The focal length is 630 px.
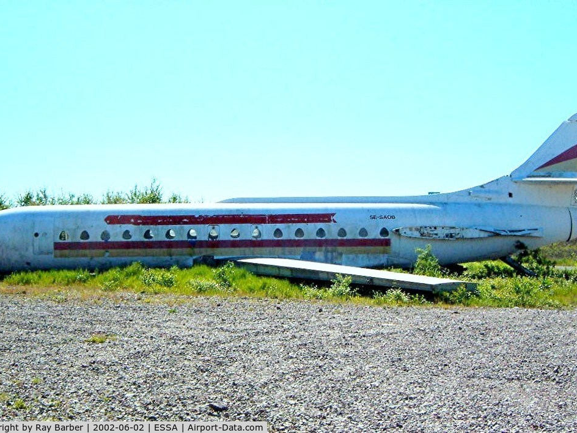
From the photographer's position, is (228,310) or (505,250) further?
(505,250)

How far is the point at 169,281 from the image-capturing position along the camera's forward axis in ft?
54.0

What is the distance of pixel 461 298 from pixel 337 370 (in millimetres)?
7527

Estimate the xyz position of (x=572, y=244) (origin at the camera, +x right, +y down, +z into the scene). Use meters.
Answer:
(18.47, 1.85, 40.68)

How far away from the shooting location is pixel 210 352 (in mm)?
7997

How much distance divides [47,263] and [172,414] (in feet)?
51.1

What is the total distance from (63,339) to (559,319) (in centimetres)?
826

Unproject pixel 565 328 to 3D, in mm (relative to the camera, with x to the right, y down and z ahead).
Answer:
(4463, 1800, 10093)

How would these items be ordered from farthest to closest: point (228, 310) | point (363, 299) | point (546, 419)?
point (363, 299), point (228, 310), point (546, 419)

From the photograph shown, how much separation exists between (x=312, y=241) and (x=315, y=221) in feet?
2.27

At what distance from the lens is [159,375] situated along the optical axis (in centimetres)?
690

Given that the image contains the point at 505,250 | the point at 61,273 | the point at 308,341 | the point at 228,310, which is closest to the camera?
the point at 308,341

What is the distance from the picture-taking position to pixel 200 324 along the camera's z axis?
1015cm

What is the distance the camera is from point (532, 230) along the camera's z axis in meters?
21.8

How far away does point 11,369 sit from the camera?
281 inches

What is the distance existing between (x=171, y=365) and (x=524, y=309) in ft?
27.6

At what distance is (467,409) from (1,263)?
57.4 feet

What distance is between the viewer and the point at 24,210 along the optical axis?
20.3 metres

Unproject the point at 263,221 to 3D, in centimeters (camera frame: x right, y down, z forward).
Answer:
(-84, 17, 2081)

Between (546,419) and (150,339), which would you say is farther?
(150,339)

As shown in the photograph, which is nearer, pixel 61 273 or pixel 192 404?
pixel 192 404

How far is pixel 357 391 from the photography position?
20.9 ft

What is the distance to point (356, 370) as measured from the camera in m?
7.12
